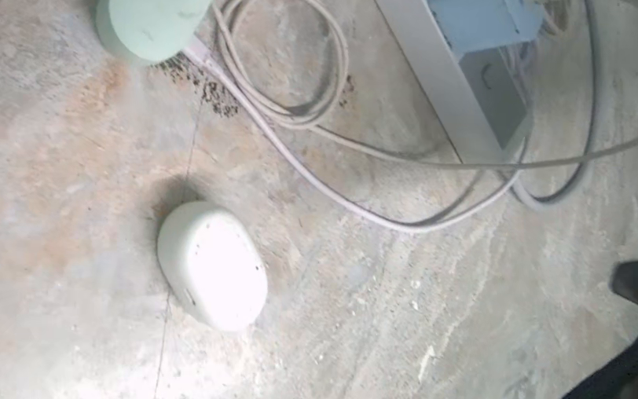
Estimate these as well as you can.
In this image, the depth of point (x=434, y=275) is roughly 379 millimeters.
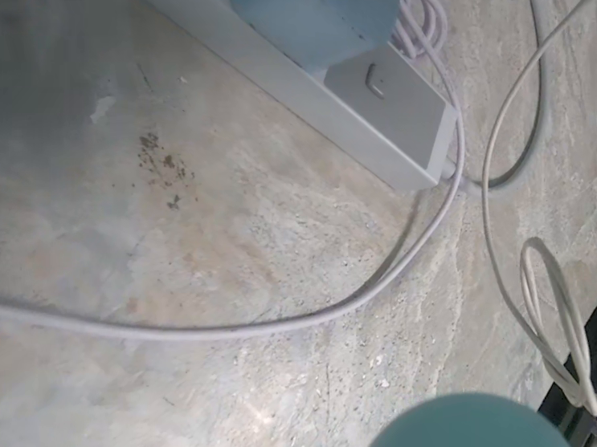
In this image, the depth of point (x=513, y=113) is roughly 350 millimeters.
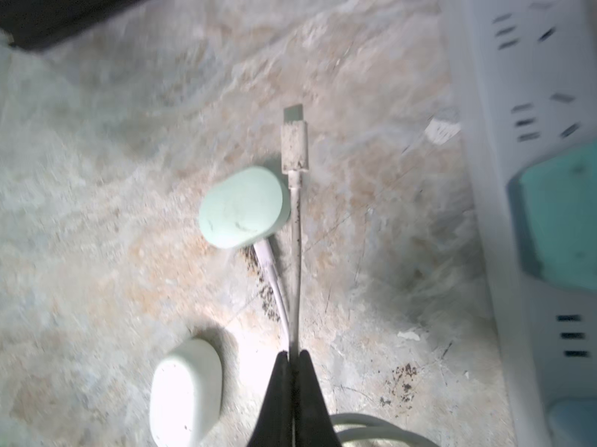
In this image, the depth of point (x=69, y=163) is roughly 233 millimeters.
